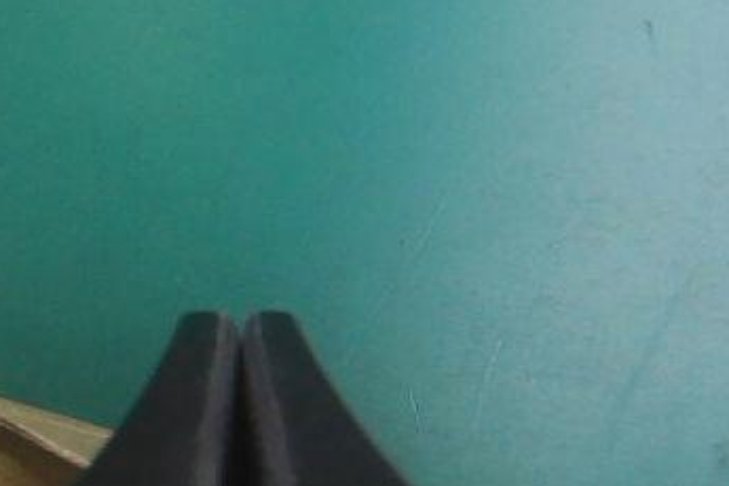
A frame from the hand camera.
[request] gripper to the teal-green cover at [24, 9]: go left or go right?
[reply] left
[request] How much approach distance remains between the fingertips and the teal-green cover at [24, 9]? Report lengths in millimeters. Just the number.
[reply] 381
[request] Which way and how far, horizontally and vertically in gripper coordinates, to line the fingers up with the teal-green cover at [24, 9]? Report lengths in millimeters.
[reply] 99 left and 57 down
